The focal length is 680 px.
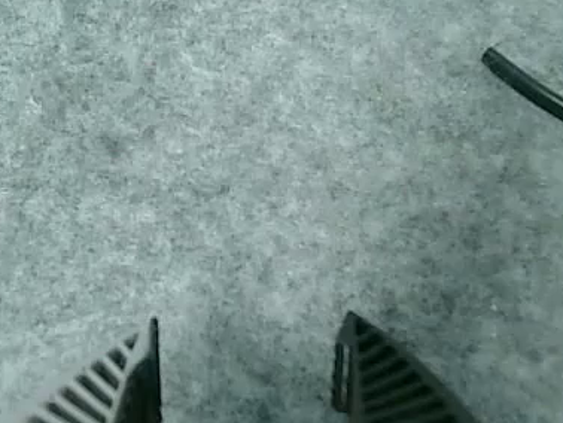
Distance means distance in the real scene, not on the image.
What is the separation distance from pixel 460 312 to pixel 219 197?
0.185 feet

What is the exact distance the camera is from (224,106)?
0.502 ft

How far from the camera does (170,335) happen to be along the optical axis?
139mm

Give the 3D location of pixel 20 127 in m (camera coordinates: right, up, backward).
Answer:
(-0.058, 0.019, -0.147)

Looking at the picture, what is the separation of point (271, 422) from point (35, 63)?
0.095 meters

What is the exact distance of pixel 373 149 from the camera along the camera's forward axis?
154 mm

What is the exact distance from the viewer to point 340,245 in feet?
0.485

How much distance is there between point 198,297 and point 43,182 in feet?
0.140

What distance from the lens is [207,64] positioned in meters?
0.155

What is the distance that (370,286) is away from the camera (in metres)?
0.146

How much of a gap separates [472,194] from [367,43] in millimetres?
42

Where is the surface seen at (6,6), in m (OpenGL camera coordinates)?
(-0.064, 0.048, -0.153)

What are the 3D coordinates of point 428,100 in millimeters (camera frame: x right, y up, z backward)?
(33, 25, -159)

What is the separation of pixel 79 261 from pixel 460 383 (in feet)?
0.274

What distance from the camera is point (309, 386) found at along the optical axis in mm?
140

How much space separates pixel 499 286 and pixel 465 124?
0.121 feet

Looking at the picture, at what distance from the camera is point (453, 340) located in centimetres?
14.5

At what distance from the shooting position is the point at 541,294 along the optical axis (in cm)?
15.0
